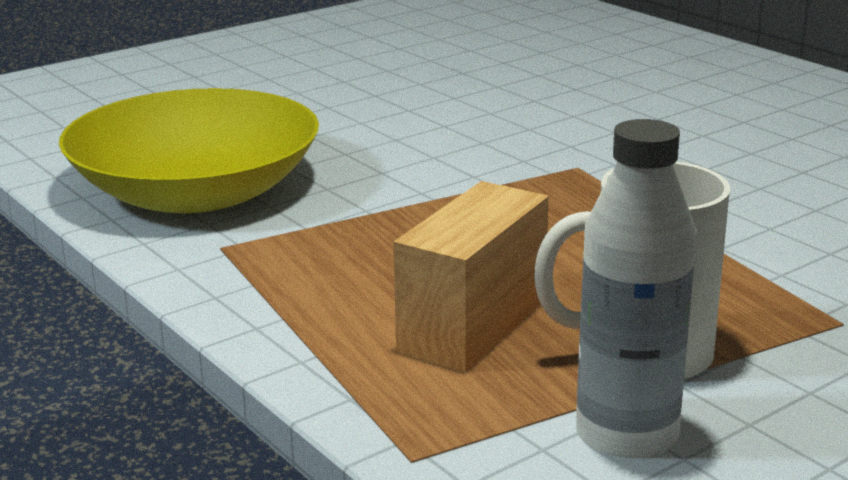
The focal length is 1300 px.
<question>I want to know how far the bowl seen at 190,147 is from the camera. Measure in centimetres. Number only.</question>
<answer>100.5</answer>
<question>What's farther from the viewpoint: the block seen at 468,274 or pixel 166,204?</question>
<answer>pixel 166,204</answer>
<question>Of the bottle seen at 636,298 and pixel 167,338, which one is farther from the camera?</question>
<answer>pixel 167,338</answer>
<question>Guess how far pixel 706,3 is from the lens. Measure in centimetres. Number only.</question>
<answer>129.6</answer>
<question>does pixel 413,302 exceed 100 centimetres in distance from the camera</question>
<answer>Nope</answer>
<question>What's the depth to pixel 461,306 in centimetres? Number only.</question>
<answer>70.1</answer>
